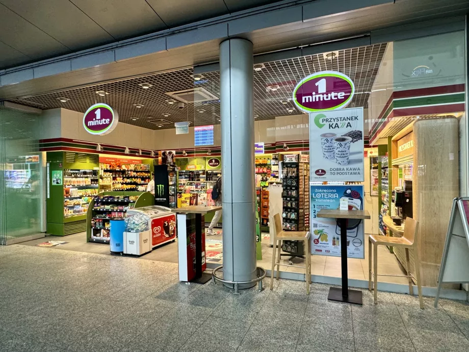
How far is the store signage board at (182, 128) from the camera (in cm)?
538.3
